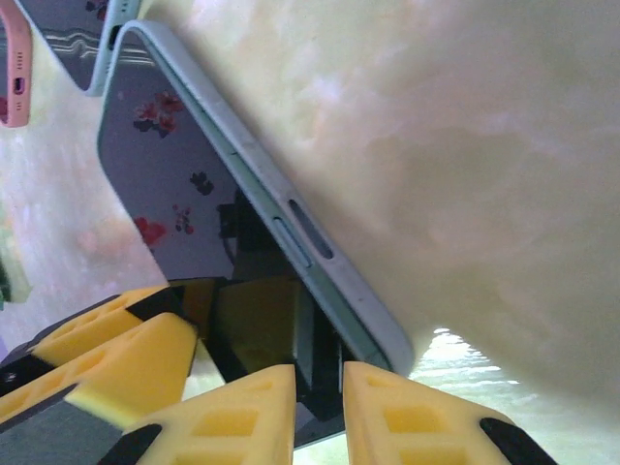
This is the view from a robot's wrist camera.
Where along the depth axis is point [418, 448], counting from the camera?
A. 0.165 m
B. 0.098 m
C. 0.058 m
C
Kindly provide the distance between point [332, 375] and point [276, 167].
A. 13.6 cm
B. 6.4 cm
B
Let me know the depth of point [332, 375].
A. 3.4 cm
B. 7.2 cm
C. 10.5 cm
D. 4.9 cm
C
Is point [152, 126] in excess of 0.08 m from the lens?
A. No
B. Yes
B
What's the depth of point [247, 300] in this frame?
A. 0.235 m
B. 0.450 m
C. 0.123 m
C
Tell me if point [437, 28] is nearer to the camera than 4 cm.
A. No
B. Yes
A
